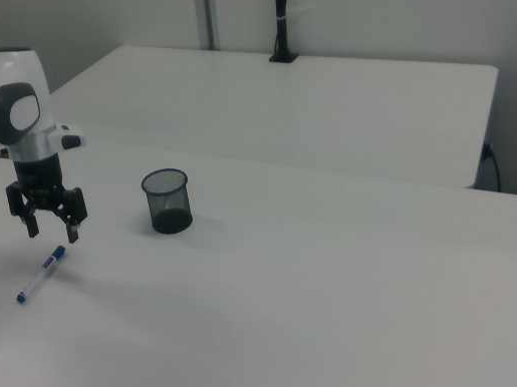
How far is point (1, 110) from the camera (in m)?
0.876
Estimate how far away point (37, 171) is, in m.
1.016
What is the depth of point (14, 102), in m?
0.889
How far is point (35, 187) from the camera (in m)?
1.028
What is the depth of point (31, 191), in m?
1.068
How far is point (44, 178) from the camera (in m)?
1.026
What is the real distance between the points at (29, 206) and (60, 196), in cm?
6.9
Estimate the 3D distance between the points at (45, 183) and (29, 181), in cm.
2.6
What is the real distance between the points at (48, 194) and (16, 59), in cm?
24.3
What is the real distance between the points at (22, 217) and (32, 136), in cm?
18.7
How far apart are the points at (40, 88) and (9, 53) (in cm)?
7.3
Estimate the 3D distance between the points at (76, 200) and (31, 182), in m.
0.081
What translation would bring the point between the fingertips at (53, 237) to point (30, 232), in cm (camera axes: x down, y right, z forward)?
-0.9, -4.3, 0.3
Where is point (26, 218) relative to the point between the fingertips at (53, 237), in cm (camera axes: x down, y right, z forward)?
-3.6, -4.6, -1.3
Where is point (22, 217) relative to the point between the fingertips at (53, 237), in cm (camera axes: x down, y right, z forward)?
-3.7, -5.3, -1.2
